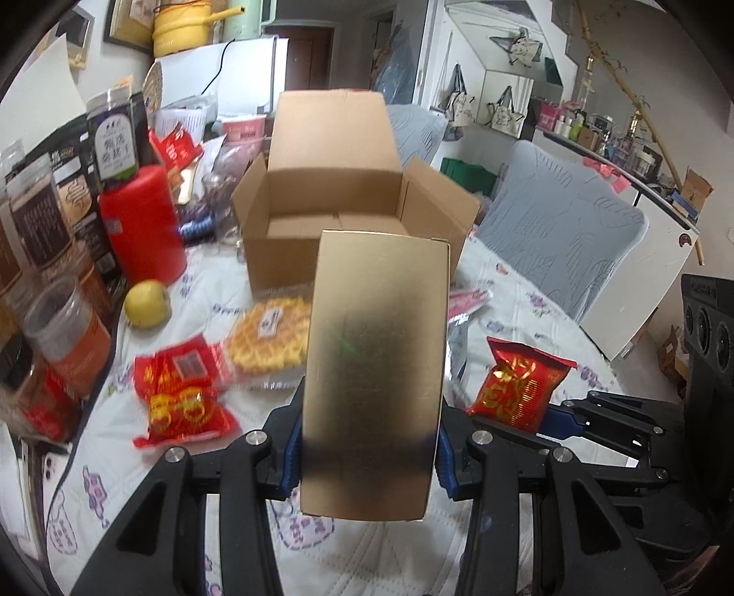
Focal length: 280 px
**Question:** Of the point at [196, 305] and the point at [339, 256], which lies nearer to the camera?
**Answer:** Looks like the point at [339, 256].

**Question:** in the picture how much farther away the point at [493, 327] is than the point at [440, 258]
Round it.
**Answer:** 0.22 metres, approximately.

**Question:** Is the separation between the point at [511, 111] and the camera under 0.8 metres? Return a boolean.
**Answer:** false

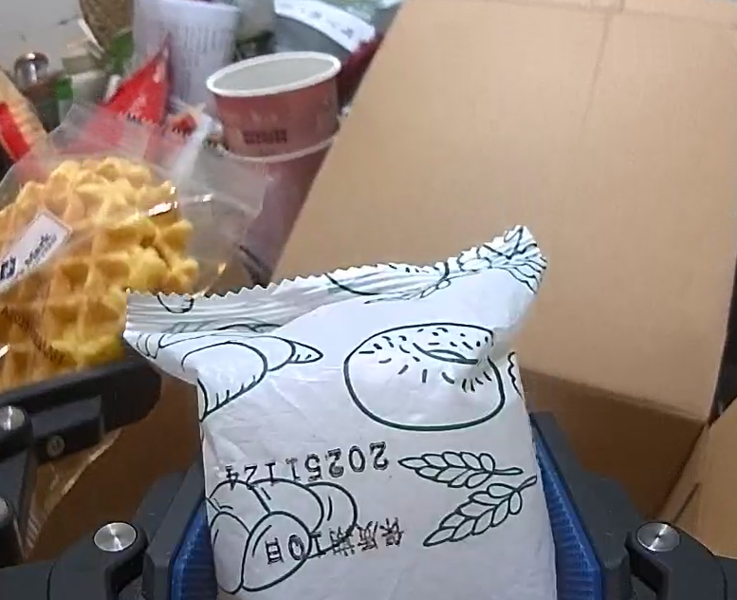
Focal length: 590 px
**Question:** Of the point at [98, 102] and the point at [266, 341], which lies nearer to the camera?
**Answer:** Looks like the point at [266, 341].

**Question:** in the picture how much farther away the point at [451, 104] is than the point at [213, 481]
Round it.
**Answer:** 0.23 metres, approximately.

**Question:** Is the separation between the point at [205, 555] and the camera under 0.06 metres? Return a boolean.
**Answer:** false

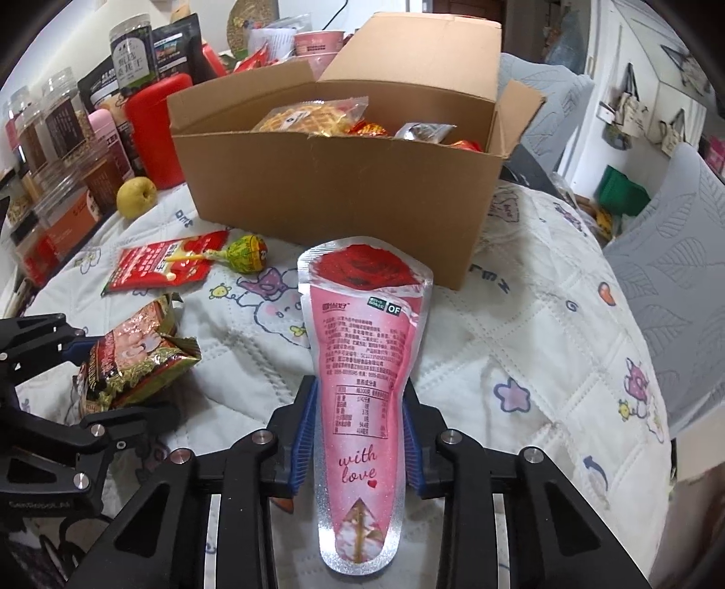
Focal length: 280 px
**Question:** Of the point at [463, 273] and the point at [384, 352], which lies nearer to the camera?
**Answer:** Looks like the point at [384, 352].

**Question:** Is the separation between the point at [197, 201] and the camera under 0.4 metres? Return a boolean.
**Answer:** true

